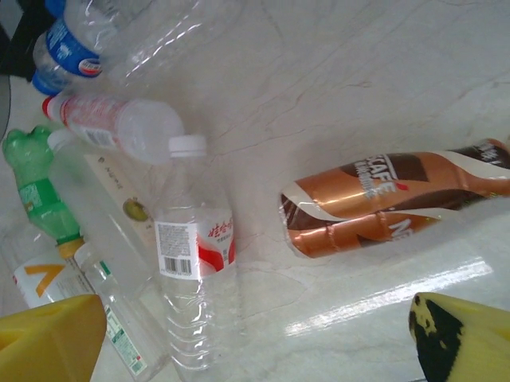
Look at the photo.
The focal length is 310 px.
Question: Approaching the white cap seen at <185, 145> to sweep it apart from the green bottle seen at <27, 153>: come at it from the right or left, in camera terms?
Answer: left

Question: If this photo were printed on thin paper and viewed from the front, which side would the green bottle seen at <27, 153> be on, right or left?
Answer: left

